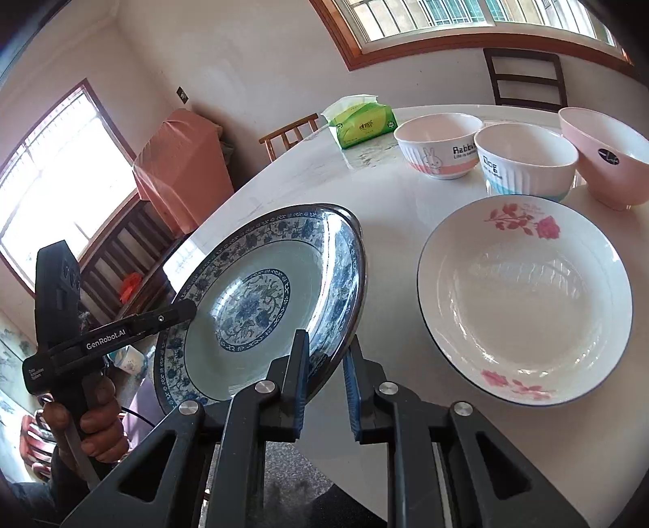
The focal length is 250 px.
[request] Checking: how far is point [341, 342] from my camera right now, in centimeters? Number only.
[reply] 10.4
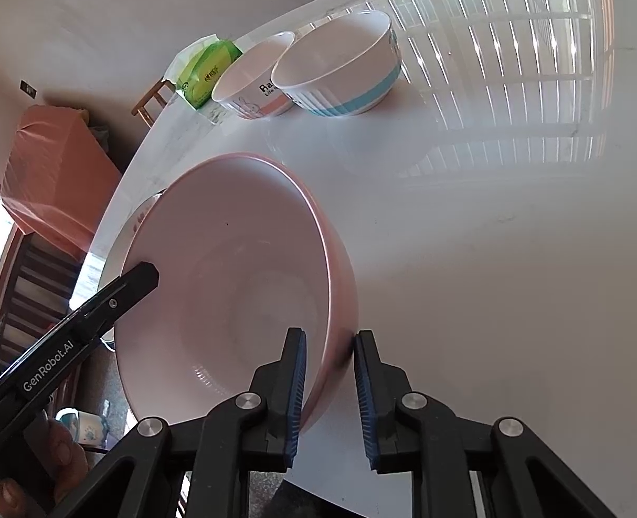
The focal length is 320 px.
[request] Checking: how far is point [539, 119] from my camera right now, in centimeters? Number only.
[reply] 16.3
